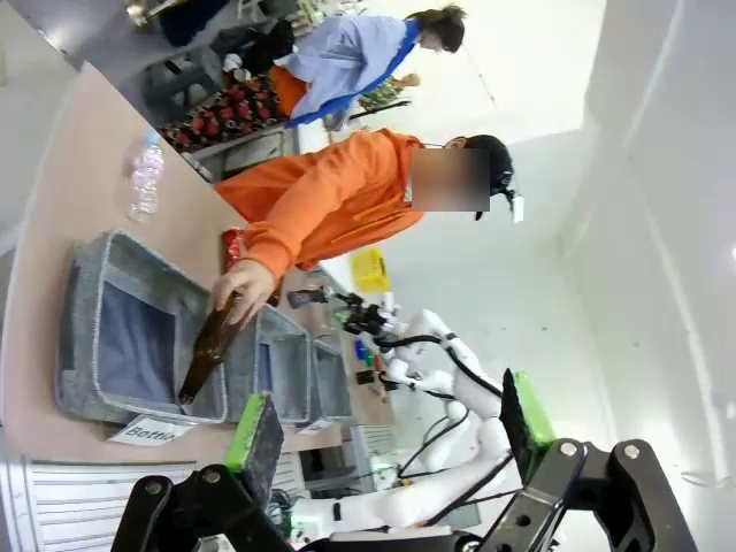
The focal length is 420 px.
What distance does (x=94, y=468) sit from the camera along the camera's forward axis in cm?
52.1

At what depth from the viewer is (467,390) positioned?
116.6 cm

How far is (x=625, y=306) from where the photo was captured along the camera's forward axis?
2774 millimetres

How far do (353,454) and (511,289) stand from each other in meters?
2.43

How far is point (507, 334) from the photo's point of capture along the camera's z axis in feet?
12.60

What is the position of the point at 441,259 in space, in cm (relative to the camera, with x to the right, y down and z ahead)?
(73.7, -23.6, 421.1)

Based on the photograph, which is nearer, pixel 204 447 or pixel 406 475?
pixel 204 447

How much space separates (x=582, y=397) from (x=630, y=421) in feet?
1.99

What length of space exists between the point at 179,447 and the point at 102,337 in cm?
22.3

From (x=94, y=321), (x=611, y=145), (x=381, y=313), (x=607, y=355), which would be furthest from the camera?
(x=607, y=355)

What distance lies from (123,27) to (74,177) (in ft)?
6.53

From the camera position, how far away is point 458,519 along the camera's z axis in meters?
2.71

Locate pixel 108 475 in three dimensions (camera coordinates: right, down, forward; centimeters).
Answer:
(-43.2, 32.0, 54.5)

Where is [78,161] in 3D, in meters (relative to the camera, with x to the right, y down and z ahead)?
(-0.427, -0.178, 0.492)

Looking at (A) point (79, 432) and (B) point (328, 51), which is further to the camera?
(B) point (328, 51)

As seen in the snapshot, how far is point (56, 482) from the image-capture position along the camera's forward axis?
17.14 inches

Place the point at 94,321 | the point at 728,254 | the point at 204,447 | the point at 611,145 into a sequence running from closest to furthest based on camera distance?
the point at 94,321, the point at 204,447, the point at 728,254, the point at 611,145

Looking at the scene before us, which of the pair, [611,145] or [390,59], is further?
[611,145]

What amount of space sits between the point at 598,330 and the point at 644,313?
0.98 m

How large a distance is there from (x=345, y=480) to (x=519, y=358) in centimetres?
222.1

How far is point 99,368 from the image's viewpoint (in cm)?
46.1

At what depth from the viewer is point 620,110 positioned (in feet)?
6.84

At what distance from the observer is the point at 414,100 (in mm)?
3808
